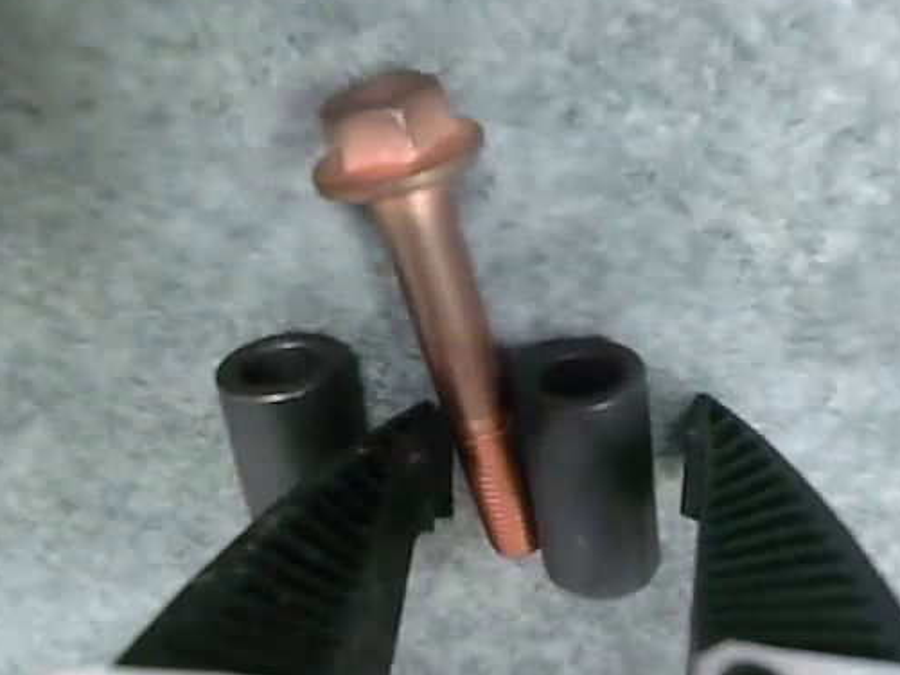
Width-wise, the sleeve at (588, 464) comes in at 1.9 centimeters.
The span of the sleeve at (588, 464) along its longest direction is 4.0 centimeters.
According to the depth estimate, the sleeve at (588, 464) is 11.2 centimeters from the camera.
